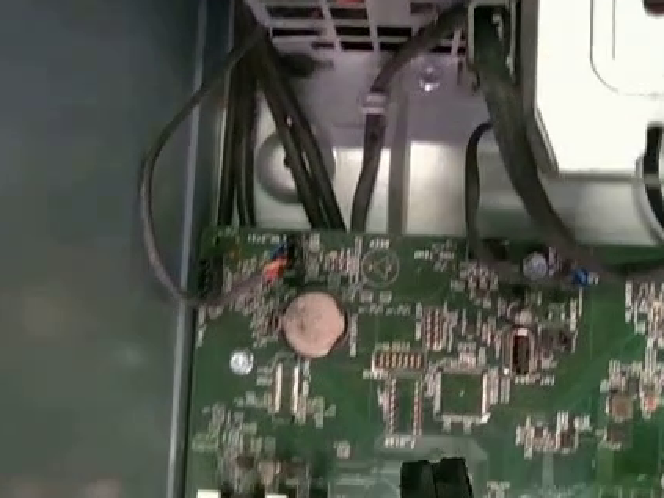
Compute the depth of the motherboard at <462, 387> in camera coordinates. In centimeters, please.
Maybe 20.1 cm.
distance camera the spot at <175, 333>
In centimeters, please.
About 20.5 cm from the camera.
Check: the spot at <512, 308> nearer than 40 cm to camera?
yes
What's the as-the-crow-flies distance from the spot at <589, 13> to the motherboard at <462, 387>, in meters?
Close to 0.123 m.
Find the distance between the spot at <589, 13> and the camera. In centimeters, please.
Close to 12.0 cm.
